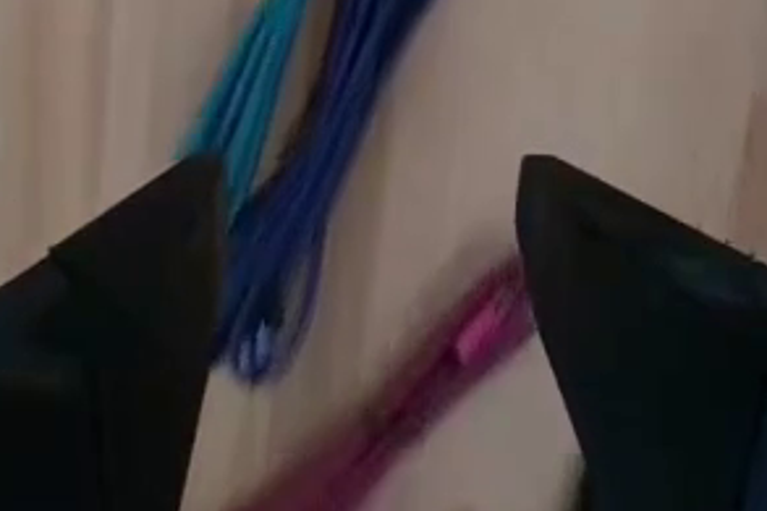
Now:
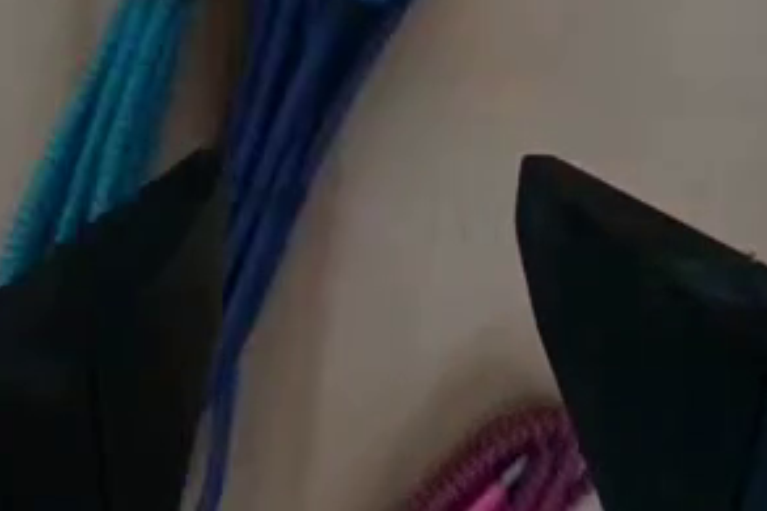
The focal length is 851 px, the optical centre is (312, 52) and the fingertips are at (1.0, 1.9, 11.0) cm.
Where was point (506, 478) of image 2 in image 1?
[499, 301]
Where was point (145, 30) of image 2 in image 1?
out of view
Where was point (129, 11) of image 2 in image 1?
out of view
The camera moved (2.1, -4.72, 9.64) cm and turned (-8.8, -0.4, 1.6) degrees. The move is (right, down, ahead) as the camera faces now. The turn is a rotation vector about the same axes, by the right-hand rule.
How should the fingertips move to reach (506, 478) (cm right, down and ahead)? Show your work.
Match in image 1: (499, 301)
Lens distortion: small
Corrected for the turn = (499, 301) rotated by (8.8, 0.4, -1.6) degrees = (504, 159)
Shift in y = 159 - 478 = -319 px
Pixels from centre = 159 - 52 = 107 px
Depth = (focal length × move down - pixels from centre × move ahead) / shift = (851 × (-4.72) - 107 × 9.64) / (-319) = (-4016.72 - 1031.48) / (-319) = -5048.2 / (-319) = 15.8 cm
Right of the camera = (x - centre x) × depth / focal length = (506 - 312) × 15.8 / 851 = 3.6 cm
Down from the camera = (y - centre y) × depth / focal length = (478 - 52) × 15.8 / 851 = 7.9 cm
From the fingertips = (right, down, depth) - fingertips = (3.6, 7.9, 15.8) - (1.0, 1.9, 11.0) = (2.6, 6.0, 4.8) cm
Between the fingers? no
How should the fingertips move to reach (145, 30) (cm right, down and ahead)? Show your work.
Match in image 1: out of view, so can't triangulate
Depth by eye ≈ 14.1 cm
Right of the camera = (x - centre x) × depth / focal length = (145 - 312) × 14.1 / 851 = -2.8 cm
Down from the camera = (y - centre y) × depth / focal length = (30 - 52) × 14.1 / 851 = -0.4 cm
From the fingertips = (right, down, depth) - fingertips = (-2.8, -0.4, 14.1) - (1.0, 1.9, 11.0) = (-3.8, -2.3, 3.1) cm
Between the fingers? no
